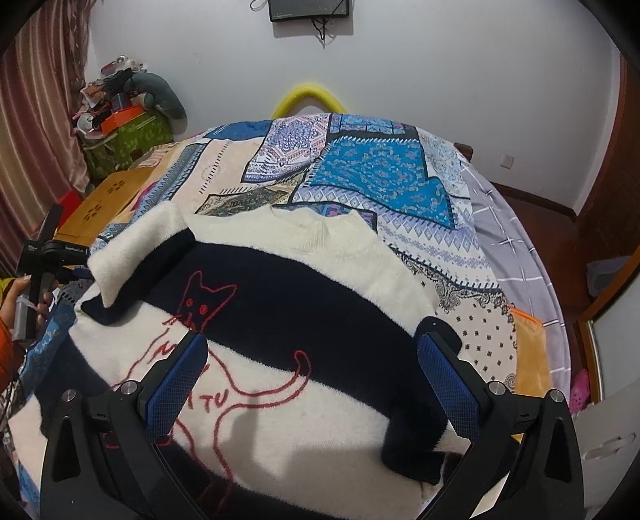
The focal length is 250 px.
the red-stitched cat at x=205, y=297 distance from viewpoint (cm): 21.4
depth reading for the bed at x=509, y=256 (cm): 35.2
farther from lens, the spot at x=352, y=200 or the spot at x=230, y=326: spot at x=352, y=200
